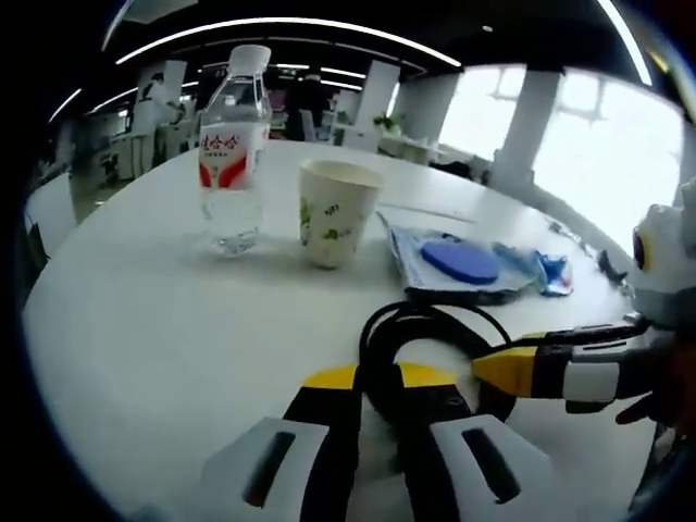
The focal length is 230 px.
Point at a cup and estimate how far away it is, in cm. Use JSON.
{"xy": [339, 190], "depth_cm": 15.2}
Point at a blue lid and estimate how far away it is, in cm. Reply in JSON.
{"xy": [470, 263], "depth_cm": 25.0}
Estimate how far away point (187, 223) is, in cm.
20.0
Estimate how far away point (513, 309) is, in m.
0.22
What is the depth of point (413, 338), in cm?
15.9
